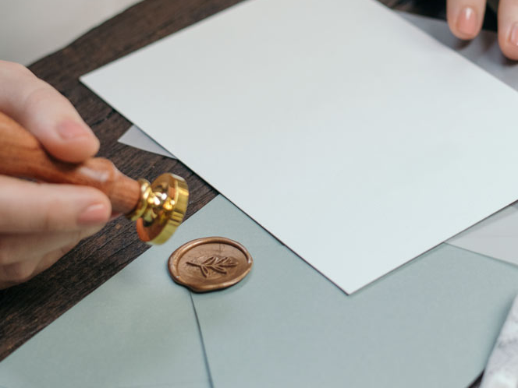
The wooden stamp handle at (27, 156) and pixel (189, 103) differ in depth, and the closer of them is the wooden stamp handle at (27, 156).
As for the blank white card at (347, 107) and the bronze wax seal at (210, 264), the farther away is the blank white card.
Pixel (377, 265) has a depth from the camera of 37.0 centimetres.
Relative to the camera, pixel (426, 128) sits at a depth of 42.4 centimetres.
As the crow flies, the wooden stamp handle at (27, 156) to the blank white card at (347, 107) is 14.7 centimetres.
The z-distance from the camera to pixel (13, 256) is 34.5 centimetres.
